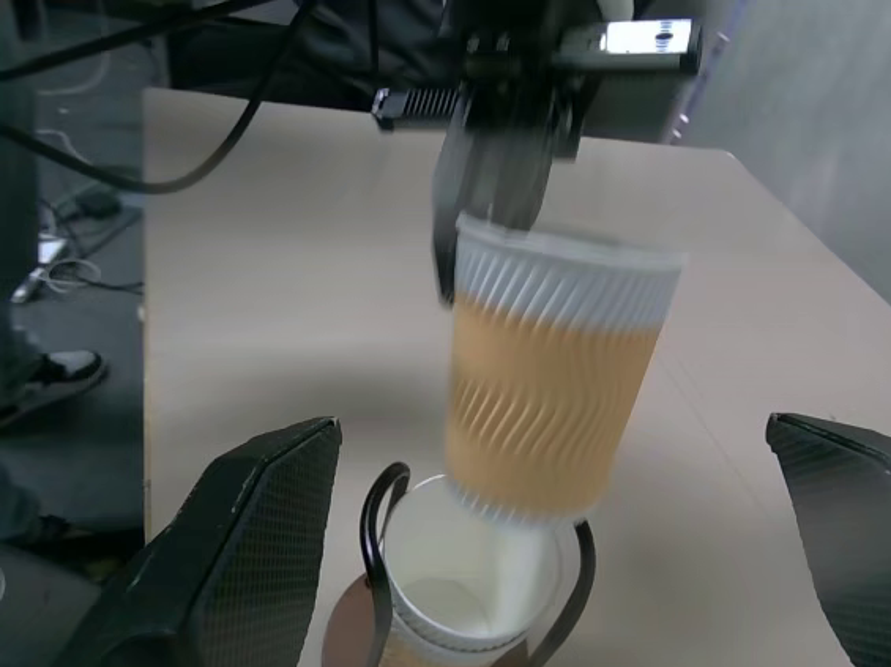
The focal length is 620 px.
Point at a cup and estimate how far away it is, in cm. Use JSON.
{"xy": [559, 314], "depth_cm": 16.0}
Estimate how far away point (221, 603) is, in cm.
6.1
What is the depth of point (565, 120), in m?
0.195
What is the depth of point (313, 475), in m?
0.090
